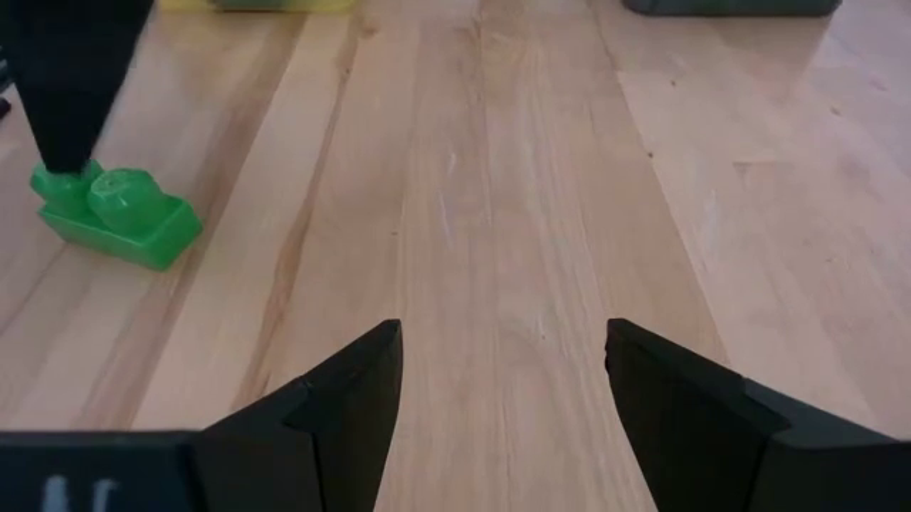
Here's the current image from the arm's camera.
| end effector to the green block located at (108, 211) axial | 0.092 m |
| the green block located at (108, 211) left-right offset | 0.158 m left |
